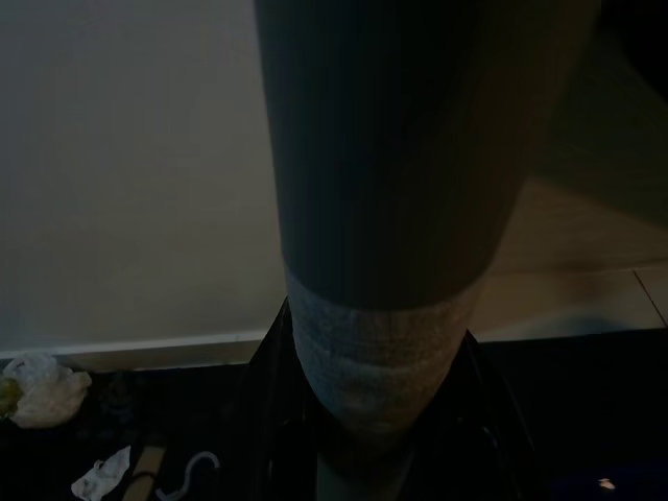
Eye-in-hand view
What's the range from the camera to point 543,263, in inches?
Depth: 33.3 in.

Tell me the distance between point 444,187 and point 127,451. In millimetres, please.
Estimated: 846 mm.

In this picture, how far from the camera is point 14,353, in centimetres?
Roughly 80.9 cm.

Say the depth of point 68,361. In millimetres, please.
Around 813 mm.

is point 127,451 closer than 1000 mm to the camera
yes

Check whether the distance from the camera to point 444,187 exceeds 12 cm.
no

